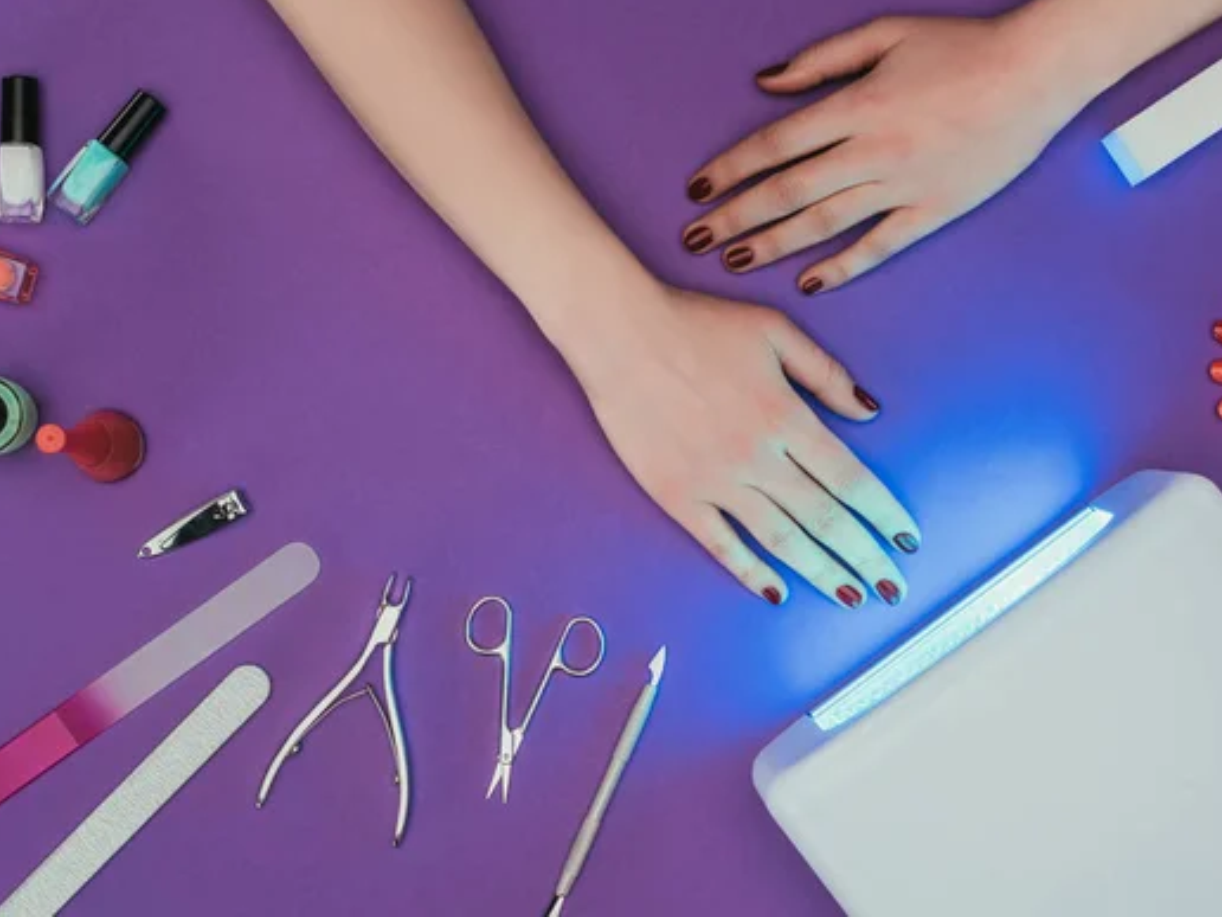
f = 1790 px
**Which is the bigger of the two objects in reality, the metal manicure tool at (368, 690) or the cuticle scissors?**
The metal manicure tool is larger.

**Would you mind estimating how wide the teal nail polish bottle at (105, 159) is?**
My estimate is 0.021 m.

**how far between the white nail file at (1216, 98) and the cuticle scissors at (552, 669)**
It's about 0.370 m.

**Do you know how wide the cuticle scissors is?**
About 0.053 m.

**Let me know the length of the teal nail polish bottle at (105, 159).**
0.061 m.

**Report the depth value at the pink nail file at (133, 681).**
It's roughly 0.761 m from the lens.

